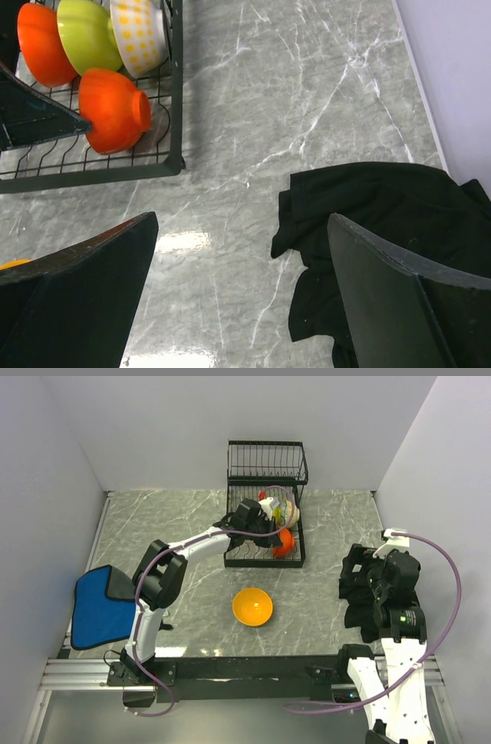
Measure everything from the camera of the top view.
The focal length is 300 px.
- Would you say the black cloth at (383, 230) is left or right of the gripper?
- Right.
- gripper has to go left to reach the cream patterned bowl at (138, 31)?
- Yes.
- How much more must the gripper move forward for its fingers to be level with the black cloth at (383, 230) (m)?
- 0.107 meters.
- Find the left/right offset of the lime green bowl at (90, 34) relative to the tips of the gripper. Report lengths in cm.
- Left by 21.1 centimeters.
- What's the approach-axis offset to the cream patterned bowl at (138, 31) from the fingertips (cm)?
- 31.4 centimeters.
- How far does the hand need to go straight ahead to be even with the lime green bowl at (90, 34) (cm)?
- 32.3 centimeters.
